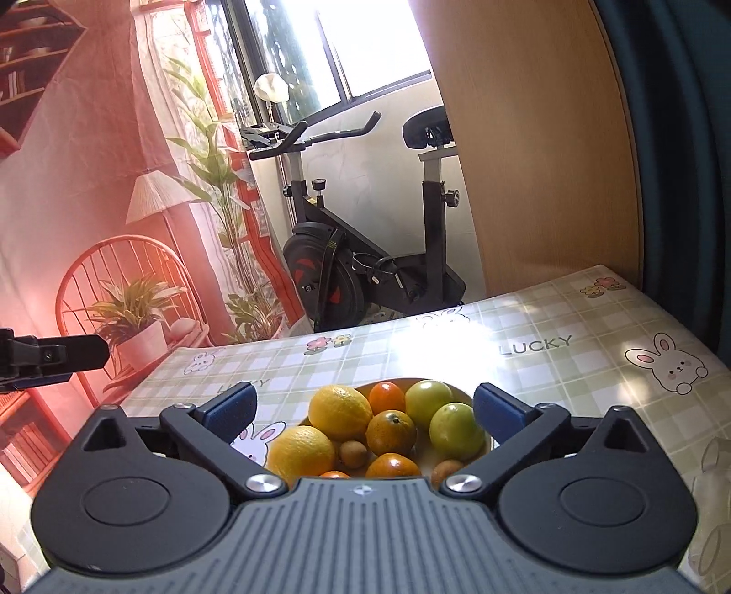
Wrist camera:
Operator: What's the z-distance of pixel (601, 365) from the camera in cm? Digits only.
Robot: 28.8
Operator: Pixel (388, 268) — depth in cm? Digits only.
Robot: 99.2
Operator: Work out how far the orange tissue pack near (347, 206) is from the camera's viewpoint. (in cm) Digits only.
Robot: Not visible.
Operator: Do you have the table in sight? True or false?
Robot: True.
